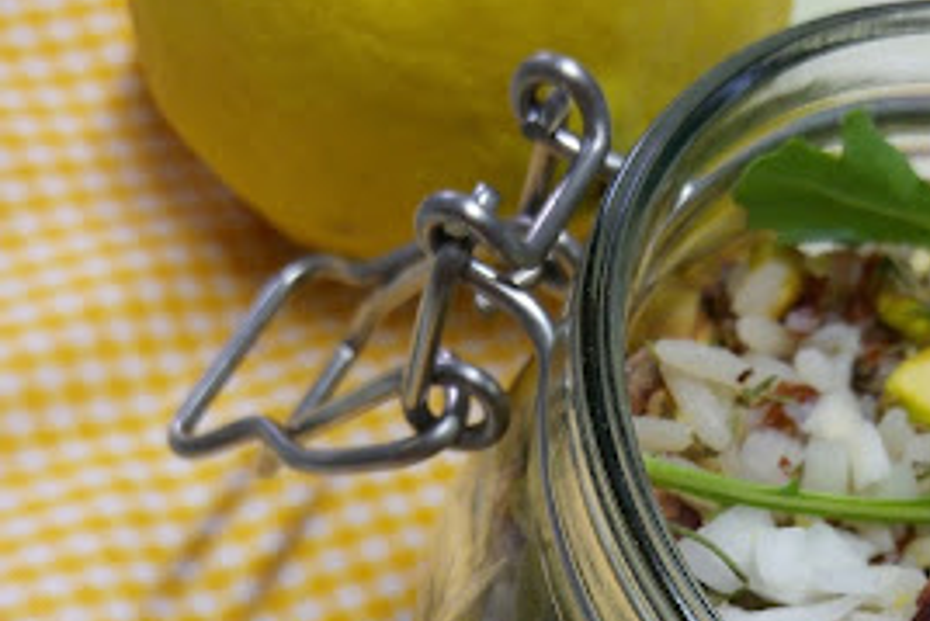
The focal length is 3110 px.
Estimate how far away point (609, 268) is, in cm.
27.4
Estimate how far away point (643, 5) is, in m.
0.347
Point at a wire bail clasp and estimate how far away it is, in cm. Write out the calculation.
Location: (432, 286)
Edge pixels: (189, 456), (609, 123)
Apparent span = √((609 - 189)² + (456 - 123)²) = 536 px
Physical span ≈ 5.2 cm
Depth = focal length × physical span / apparent span = 3110 × 5.2 / 536 = 30.2 cm
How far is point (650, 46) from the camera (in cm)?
35.1
